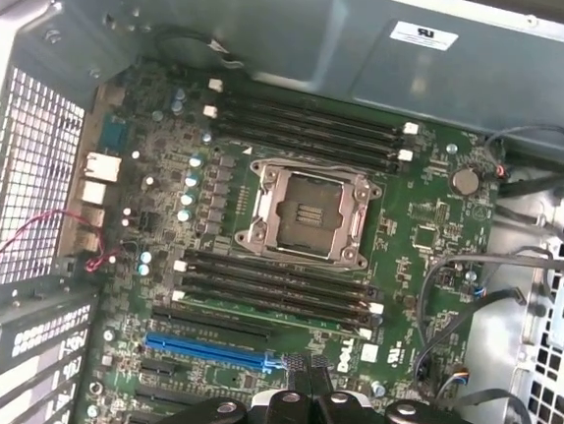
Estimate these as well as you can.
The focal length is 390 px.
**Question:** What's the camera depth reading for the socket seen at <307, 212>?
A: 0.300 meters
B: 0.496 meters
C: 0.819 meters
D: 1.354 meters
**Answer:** A

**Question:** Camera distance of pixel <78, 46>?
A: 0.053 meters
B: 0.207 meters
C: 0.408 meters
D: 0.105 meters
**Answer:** B

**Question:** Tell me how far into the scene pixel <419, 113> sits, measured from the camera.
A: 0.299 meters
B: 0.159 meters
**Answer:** A

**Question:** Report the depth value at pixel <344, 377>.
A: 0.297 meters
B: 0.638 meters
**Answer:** A

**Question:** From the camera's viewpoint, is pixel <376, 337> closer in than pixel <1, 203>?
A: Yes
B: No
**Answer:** B

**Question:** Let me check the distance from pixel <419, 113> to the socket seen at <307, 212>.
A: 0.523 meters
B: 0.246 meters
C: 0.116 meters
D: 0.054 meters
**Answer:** C

